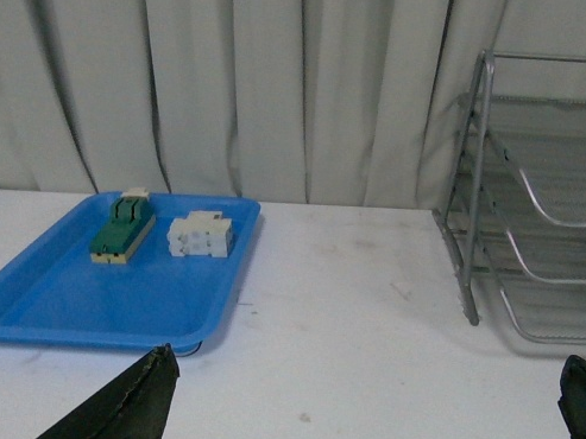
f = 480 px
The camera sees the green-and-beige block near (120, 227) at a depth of 65 cm.
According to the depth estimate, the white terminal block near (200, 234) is 62 cm from the camera.
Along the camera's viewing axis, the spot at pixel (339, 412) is 40 cm out.
